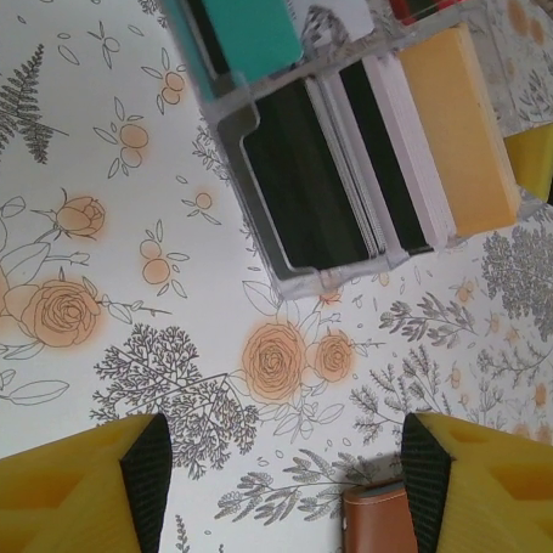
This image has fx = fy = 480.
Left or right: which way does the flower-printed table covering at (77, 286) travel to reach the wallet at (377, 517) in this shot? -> right
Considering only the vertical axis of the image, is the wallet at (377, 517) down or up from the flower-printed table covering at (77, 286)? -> down
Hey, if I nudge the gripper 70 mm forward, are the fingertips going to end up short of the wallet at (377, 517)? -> Yes
